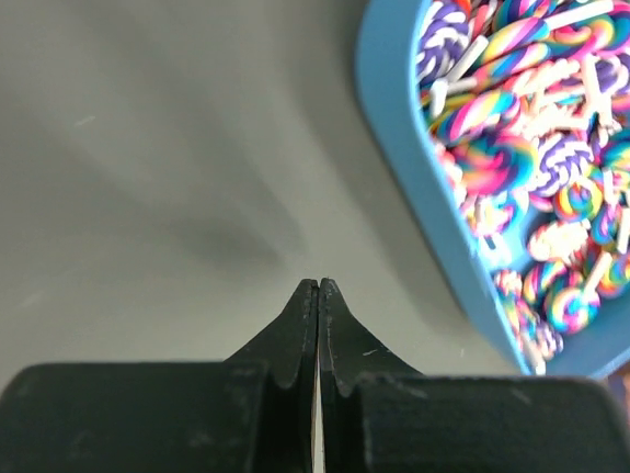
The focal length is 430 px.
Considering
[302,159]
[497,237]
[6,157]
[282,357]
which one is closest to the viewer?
[282,357]

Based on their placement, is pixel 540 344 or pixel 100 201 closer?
pixel 100 201

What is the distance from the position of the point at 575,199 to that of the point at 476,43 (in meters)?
0.082

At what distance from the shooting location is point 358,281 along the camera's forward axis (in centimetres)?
18.1

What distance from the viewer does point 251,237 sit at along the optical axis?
157 millimetres

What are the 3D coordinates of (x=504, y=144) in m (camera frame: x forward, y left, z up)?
(0.129, -0.057, 0.028)

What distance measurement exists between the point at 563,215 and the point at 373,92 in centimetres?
9.9

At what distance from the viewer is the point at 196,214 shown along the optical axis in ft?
0.482

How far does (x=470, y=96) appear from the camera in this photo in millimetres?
127

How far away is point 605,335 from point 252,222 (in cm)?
17.1

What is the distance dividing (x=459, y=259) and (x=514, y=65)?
6.5 cm

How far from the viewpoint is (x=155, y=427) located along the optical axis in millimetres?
32

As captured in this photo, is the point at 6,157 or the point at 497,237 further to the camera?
the point at 497,237

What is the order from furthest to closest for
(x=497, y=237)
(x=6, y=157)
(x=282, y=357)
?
(x=497, y=237)
(x=6, y=157)
(x=282, y=357)

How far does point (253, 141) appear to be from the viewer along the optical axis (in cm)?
14.3

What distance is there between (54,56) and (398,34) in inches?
3.65

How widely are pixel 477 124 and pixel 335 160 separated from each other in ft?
0.169

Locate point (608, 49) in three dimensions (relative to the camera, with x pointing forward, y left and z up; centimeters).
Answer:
(12.7, -8.8, 5.6)

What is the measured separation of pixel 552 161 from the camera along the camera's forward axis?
0.160 metres

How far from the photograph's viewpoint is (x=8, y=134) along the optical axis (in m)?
0.119

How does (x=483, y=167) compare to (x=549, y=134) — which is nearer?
(x=483, y=167)

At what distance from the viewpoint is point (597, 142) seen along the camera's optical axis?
0.164 meters

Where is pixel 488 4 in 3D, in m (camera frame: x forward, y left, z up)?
(0.134, -0.055, 0.073)
